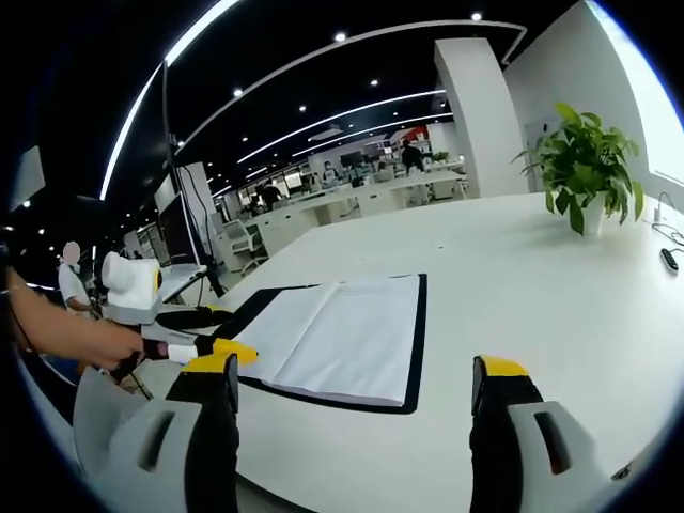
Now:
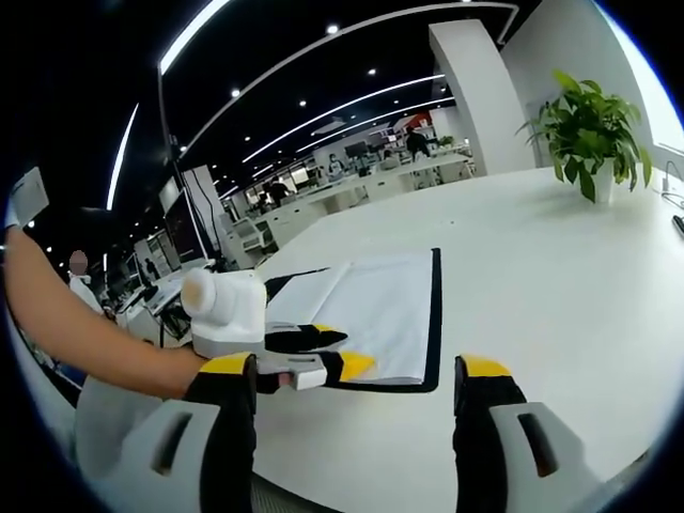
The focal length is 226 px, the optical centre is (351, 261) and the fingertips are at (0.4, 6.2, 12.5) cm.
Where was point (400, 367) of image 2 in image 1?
[382, 389]
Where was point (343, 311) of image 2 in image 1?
[331, 330]
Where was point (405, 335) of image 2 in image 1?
[388, 357]
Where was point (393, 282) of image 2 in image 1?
[380, 306]
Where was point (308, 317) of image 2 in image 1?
[297, 335]
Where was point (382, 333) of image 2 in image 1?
[366, 355]
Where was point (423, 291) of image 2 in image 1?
[408, 316]
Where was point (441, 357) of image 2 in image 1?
[422, 380]
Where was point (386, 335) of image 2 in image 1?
[370, 356]
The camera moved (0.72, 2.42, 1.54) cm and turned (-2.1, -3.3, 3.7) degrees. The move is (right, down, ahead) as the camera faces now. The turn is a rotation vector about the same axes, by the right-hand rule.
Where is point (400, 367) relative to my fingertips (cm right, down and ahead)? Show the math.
Same point in image 1: (382, 389)
Lens distortion: too large to triangulate
Depth ≈ 21.4 cm
Right of the camera ≈ 5.1 cm
Down from the camera ≈ 11.2 cm
From the fingertips = (right, down, depth) - fingertips = (5.1, 11.2, 21.4) - (0.4, 6.2, 12.5) = (4.7, 5.0, 8.9) cm
Between the fingers? no
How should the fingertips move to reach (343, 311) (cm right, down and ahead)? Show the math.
Same point in image 1: (331, 330)
Lens distortion: too large to triangulate
Depth ≈ 35.0 cm
Right of the camera ≈ -1.2 cm
Down from the camera ≈ 8.0 cm
From the fingertips = (right, down, depth) - fingertips = (-1.2, 8.0, 35.0) - (0.4, 6.2, 12.5) = (-1.6, 1.8, 22.5) cm
Between the fingers? no
